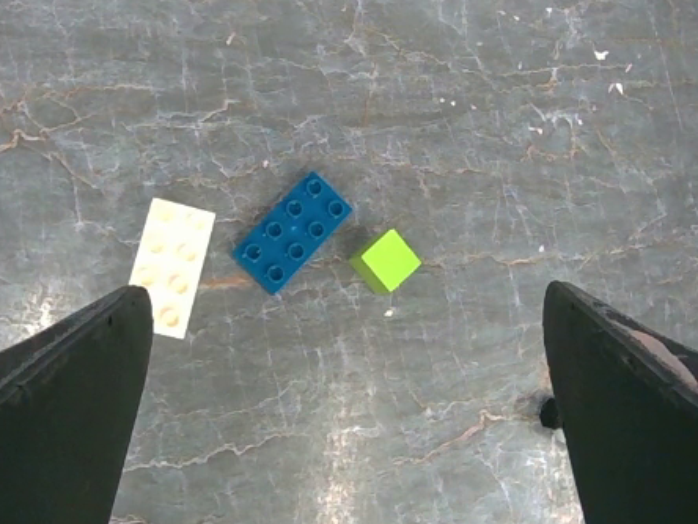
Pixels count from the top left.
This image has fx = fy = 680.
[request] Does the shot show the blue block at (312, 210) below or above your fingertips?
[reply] Above.
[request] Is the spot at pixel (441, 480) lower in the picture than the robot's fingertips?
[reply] Yes.
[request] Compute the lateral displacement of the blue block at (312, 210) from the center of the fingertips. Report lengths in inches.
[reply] Left: 0.7 in.
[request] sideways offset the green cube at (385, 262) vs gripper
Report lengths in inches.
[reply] Right: 0.8 in.
